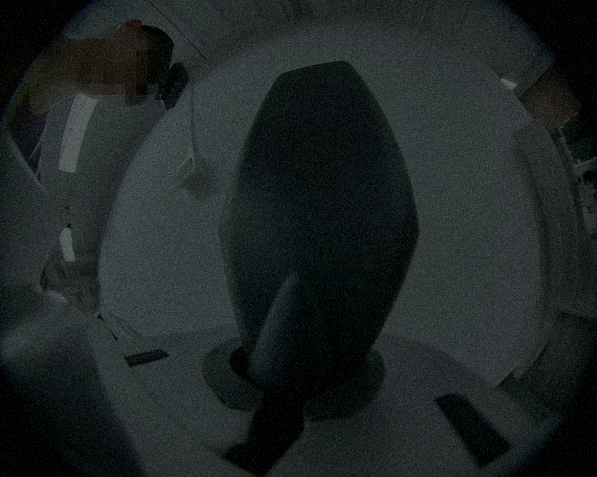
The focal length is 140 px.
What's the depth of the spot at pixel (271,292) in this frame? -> The spot at pixel (271,292) appears at a camera distance of 64 mm.
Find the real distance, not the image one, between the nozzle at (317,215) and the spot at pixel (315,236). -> Measured point to point, the nozzle at (317,215) and the spot at pixel (315,236) are 9 mm apart.
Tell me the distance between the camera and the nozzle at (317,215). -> From the viewpoint of this photo, the nozzle at (317,215) is 61 mm away.
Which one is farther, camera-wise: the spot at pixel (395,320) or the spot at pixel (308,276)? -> Checking the spot at pixel (395,320) against the spot at pixel (308,276), the farther from the camera turns out to be the spot at pixel (395,320).
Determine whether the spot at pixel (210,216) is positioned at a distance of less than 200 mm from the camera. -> No
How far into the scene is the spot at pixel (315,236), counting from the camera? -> The spot at pixel (315,236) is at a depth of 60 mm.
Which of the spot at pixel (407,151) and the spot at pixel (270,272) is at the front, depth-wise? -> Comparing the spot at pixel (407,151) with the spot at pixel (270,272), the nearer to the camera is the spot at pixel (270,272).
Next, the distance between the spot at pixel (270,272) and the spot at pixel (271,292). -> Going straight from the spot at pixel (270,272) to the spot at pixel (271,292) covers 10 mm.
